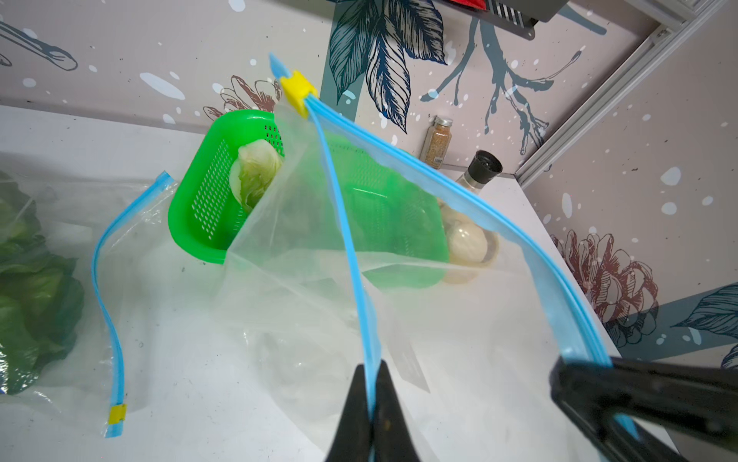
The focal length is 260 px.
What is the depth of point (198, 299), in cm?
34.6
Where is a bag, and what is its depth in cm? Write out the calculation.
Position in the image: (60, 218)
Opposite edges: (85, 429), (86, 181)
Size in pixels = √((86 − 85)² + (429 − 181)²) = 248 px
Actual size ≈ 30.6 cm
Depth = focal length × actual size ÷ size in pixels = 260 × 30.6 ÷ 248 = 32.1 cm
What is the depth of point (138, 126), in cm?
46.0
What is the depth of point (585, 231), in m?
0.68
